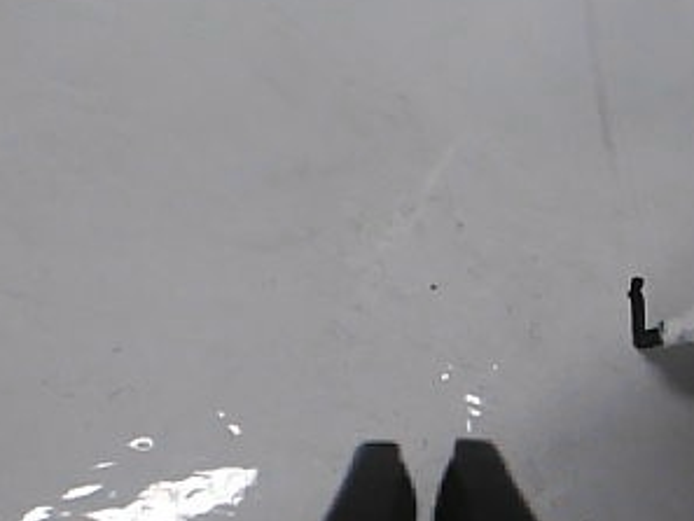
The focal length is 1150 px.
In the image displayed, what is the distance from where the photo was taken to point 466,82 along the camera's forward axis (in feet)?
0.972

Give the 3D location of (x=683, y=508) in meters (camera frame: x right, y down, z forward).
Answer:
(0.090, 0.066, 0.307)

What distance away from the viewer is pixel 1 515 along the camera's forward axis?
0.230 meters

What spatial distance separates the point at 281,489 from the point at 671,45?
0.575 feet

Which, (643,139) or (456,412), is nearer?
(456,412)

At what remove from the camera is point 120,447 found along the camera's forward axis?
0.242m

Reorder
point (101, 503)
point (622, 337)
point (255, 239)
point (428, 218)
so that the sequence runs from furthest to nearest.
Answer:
1. point (622, 337)
2. point (428, 218)
3. point (255, 239)
4. point (101, 503)

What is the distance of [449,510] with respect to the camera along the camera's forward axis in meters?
0.098

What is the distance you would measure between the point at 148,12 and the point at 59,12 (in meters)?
0.020

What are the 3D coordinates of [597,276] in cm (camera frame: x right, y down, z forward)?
(6.7, 0.4, 30.6)

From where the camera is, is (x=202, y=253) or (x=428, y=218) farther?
(x=428, y=218)

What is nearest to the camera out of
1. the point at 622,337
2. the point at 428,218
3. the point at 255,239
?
the point at 255,239

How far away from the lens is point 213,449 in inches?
9.88

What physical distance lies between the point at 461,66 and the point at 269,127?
0.192 ft

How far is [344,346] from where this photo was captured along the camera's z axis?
269mm

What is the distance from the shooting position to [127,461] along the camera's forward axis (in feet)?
0.796

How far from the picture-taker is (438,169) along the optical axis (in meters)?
0.288

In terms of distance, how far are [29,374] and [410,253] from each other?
0.304 feet

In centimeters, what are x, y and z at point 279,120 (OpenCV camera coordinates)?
(-1.6, -3.3, 27.0)

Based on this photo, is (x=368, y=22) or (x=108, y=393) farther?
(x=368, y=22)

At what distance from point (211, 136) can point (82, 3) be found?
3.9cm

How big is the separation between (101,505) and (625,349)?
5.63 inches

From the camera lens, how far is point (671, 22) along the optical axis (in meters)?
0.334
